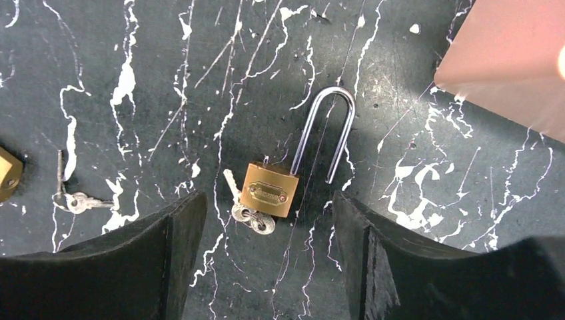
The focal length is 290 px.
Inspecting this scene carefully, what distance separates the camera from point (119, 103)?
0.182 metres

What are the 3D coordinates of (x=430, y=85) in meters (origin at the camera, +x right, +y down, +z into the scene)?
(0.077, -0.040, 0.149)

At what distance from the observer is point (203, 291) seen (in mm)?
205

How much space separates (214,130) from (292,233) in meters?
0.080

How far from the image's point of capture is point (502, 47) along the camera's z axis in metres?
0.092

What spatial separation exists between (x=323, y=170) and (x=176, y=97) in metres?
0.098

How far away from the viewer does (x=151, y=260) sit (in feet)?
0.284

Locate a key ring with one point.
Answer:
(250, 217)

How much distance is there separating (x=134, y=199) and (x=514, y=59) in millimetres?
210

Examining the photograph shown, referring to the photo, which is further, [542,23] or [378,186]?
[378,186]

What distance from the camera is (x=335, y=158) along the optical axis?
0.166m

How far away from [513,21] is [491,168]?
0.086 m

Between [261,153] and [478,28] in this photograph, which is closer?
[478,28]

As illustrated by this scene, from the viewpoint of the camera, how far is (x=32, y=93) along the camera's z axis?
0.627 feet

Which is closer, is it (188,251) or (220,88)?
(188,251)

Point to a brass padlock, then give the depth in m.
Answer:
(270, 190), 0.165 m

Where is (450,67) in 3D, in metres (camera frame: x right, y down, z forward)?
(0.076, -0.043, 0.131)

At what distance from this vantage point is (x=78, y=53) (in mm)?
179

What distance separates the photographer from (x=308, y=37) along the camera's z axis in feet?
0.504
